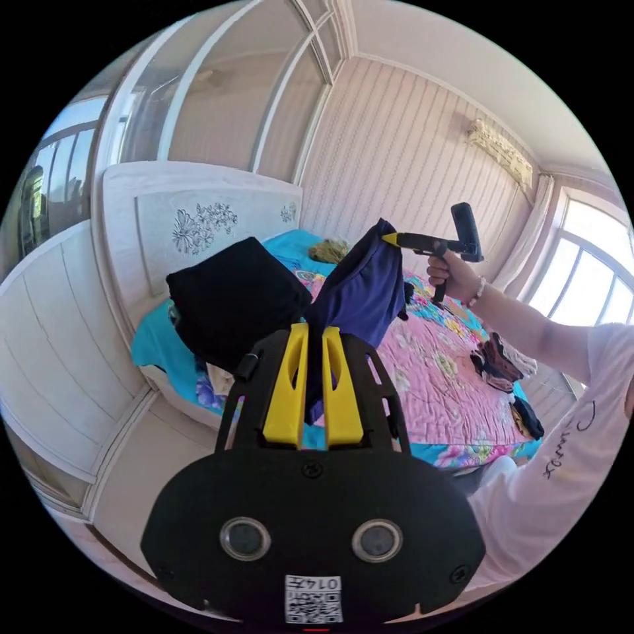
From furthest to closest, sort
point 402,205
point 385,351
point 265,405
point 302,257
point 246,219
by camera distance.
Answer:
point 402,205 → point 302,257 → point 246,219 → point 385,351 → point 265,405

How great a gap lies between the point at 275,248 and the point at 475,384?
1.71 meters

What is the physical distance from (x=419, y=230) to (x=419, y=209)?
0.26 meters

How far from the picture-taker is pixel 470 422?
60.0 centimetres

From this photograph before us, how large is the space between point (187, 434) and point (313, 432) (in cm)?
81.9

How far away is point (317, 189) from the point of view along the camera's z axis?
6.228 feet

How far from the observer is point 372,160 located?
5.265ft

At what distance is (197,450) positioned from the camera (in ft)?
2.37

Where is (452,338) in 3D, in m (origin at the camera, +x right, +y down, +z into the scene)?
(0.983, 0.110, 1.166)

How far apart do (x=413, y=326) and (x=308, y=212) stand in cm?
185.2

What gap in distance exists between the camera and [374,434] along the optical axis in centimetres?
6.0

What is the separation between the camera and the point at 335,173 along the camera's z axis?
5.766ft

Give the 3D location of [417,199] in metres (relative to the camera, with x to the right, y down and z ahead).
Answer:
(1.184, -1.502, 1.765)

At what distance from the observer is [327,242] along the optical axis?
5.508ft

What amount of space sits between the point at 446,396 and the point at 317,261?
1.32 metres

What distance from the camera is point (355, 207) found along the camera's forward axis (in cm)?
196.5

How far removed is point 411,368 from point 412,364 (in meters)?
0.03

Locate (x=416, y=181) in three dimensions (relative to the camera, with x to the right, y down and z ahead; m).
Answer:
(1.148, -1.689, 1.643)

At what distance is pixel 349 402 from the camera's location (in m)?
0.07

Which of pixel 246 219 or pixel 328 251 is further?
pixel 328 251

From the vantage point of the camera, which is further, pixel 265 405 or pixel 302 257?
pixel 302 257

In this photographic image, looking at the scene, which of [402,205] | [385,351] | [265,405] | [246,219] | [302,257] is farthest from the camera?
[402,205]

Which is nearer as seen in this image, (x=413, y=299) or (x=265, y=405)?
(x=265, y=405)
